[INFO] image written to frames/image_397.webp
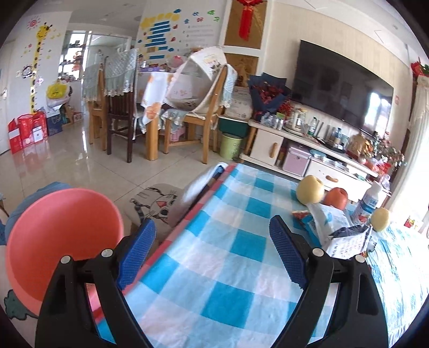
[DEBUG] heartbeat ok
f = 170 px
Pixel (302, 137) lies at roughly 4 feet from the camera.
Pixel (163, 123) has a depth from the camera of 5 feet.
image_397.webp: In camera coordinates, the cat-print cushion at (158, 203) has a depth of 2 feet.
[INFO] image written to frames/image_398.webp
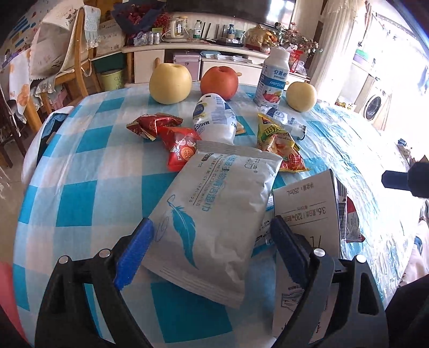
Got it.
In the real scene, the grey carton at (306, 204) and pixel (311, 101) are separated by 1 foot, point to point.
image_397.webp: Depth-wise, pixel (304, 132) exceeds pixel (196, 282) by 4 feet.
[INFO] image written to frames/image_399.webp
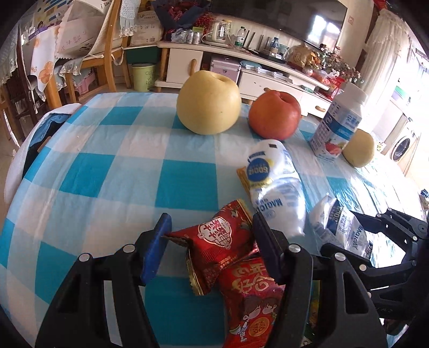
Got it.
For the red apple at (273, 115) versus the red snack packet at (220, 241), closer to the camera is the red snack packet.
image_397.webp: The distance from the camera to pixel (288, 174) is 5 feet.
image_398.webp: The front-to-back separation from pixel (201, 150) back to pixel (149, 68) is 3 feet.
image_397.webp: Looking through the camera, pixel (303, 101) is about 4 feet away.
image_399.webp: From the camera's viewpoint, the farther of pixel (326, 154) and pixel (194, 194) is pixel (326, 154).
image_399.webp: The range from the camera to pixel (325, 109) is 4 feet.
